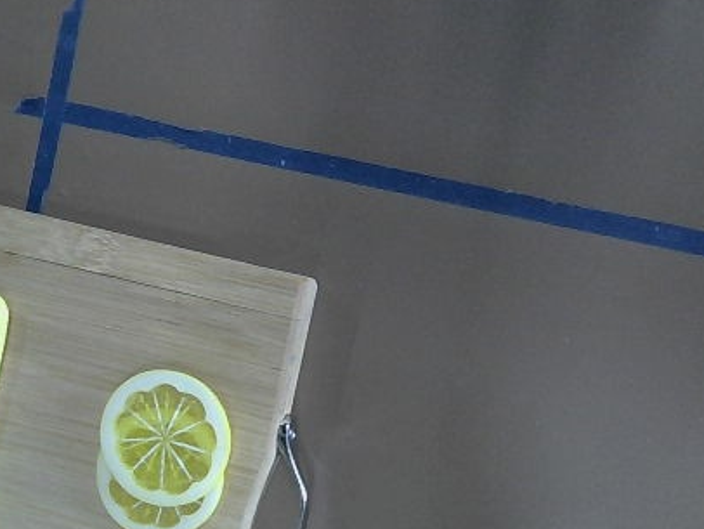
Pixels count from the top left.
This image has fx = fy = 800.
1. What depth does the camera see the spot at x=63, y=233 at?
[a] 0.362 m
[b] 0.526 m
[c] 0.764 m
a
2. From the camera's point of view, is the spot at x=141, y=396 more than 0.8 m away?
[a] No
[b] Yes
a
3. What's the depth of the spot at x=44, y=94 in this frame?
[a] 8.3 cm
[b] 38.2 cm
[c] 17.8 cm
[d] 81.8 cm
b
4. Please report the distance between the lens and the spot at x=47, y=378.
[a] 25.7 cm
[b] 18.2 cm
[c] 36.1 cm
c
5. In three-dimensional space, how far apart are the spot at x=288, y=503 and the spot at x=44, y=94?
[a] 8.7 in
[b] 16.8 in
a
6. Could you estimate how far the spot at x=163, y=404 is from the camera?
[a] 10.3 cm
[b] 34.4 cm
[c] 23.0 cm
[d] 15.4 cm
b
